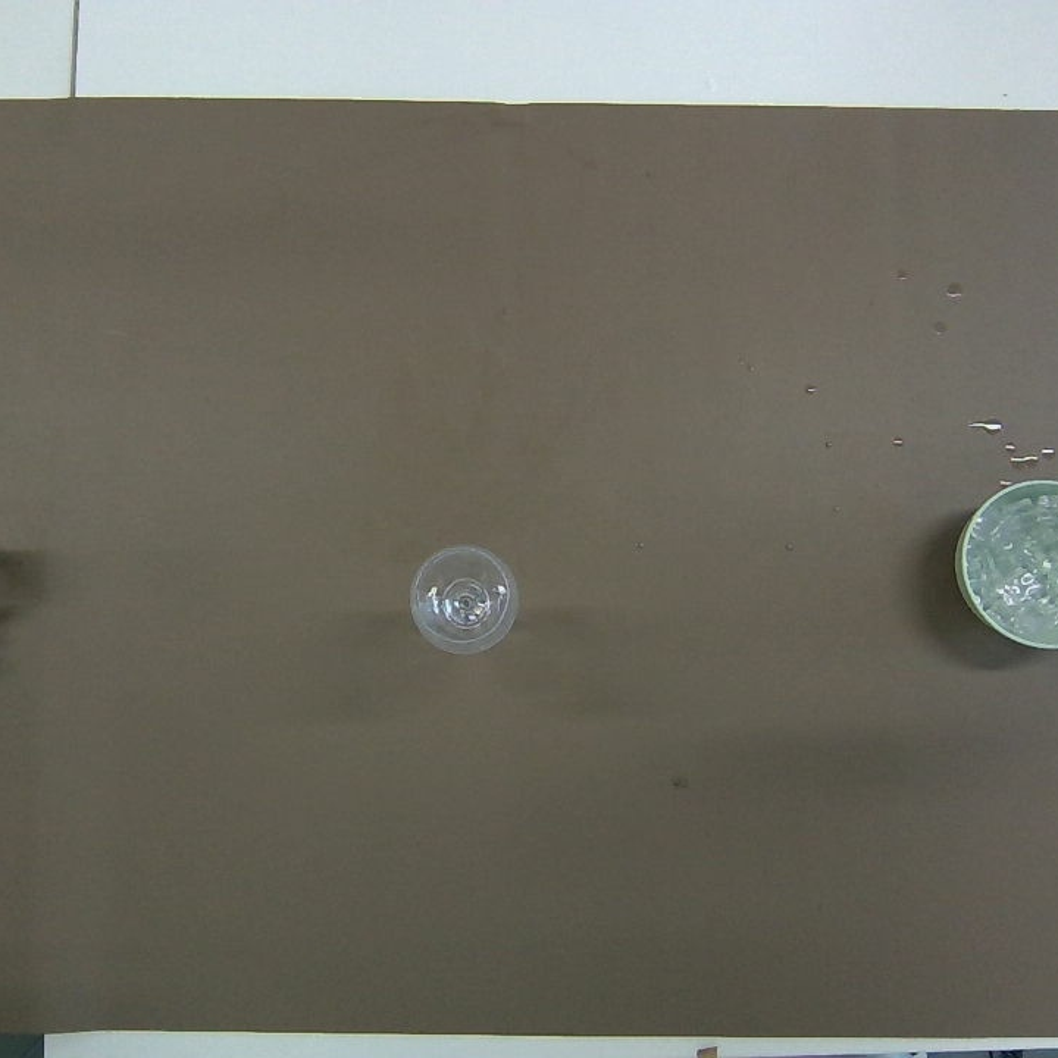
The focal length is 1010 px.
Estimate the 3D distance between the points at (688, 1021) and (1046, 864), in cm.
32.0
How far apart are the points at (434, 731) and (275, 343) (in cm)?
36.2
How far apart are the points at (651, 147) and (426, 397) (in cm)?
29.9
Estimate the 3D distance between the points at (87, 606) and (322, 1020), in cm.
39.1
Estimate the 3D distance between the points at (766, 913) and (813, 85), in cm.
71.8
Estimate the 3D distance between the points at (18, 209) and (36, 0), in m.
0.199
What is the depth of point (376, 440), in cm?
86.7
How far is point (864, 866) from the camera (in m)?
0.828
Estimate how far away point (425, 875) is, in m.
0.827
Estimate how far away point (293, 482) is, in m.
0.863
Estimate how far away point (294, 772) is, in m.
0.839
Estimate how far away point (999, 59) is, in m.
0.908
